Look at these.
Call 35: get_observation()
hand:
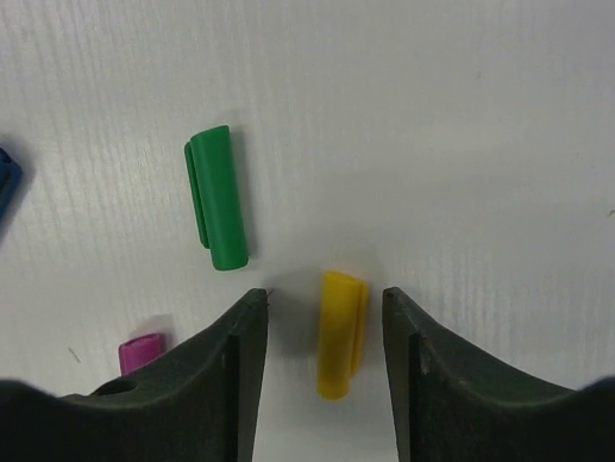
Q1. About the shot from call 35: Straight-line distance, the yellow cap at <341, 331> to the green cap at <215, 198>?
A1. 5.6 cm.

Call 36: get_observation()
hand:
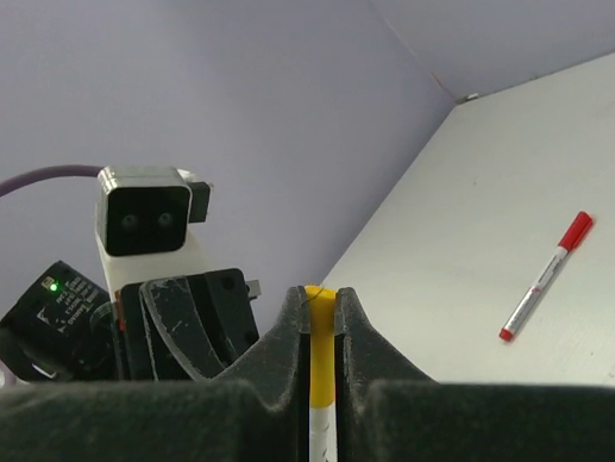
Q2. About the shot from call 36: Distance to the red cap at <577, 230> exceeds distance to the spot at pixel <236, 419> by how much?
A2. 37.6 cm.

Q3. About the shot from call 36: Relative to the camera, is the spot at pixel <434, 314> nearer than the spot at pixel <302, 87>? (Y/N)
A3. Y.

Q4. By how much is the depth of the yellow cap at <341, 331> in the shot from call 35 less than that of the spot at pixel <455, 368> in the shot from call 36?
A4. 27.7 cm.

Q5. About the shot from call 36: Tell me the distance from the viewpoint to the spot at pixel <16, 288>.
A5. 68.9 cm.

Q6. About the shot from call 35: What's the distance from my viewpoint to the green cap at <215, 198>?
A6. 13.7 cm.

